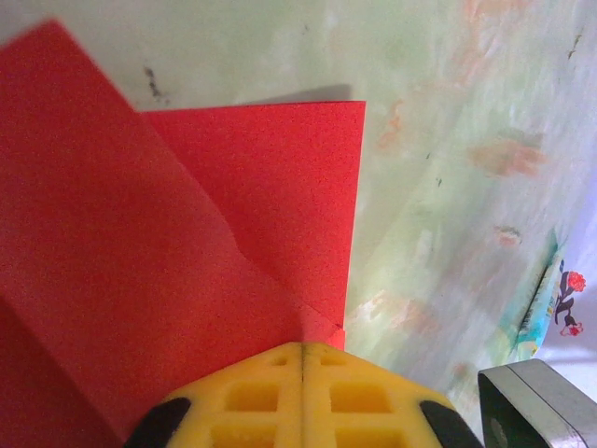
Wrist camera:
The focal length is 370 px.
### Of point (456, 246) and the red paper at (186, 244), which one is farther from the camera?
point (456, 246)

### From this vantage point, how far off is point (465, 81)?
125 millimeters

### If I'm looking through this camera, how far away is point (463, 401)?
276 millimeters

### From the camera, how far is point (275, 167)?
69 millimeters

### What's the distance to point (356, 148) from the camera position?
84 millimeters

### Identify whichever of point (397, 330) and point (284, 96) lies farther from the camera.
point (397, 330)

